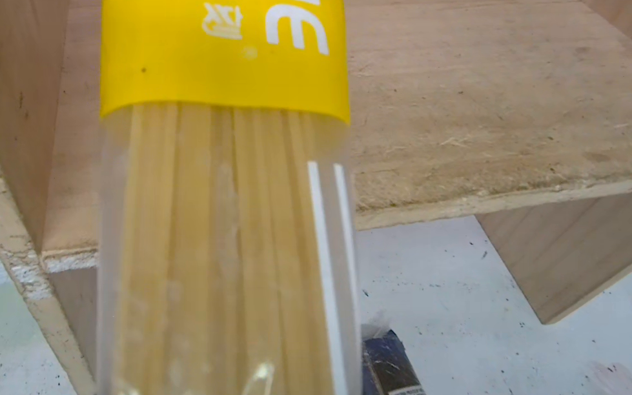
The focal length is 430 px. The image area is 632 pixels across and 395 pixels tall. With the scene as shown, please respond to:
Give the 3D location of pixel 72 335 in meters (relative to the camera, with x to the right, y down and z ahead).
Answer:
(-0.120, 0.063, 0.206)

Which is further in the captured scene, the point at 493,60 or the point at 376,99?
the point at 493,60

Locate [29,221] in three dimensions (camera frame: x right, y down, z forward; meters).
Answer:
(-0.101, 0.008, 0.140)

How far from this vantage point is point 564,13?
0.344 meters

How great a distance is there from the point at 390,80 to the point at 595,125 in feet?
0.365

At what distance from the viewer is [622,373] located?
0.446 metres

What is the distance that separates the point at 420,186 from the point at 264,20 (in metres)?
0.140

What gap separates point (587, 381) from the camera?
0.433 metres

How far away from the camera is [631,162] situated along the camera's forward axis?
0.839 ft

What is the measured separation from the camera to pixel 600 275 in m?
0.393

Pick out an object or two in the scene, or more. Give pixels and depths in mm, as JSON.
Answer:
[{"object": "yellow pack", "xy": [217, 22], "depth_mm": 85}, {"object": "shelf", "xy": [499, 102], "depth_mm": 265}]

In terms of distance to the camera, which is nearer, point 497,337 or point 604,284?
point 604,284

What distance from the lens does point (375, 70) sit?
0.259 metres

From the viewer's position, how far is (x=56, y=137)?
17.8cm

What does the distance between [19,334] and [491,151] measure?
355 millimetres

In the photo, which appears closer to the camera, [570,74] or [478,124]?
[478,124]

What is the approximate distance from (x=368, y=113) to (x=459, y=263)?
273 mm

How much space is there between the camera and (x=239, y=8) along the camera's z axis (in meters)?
0.088
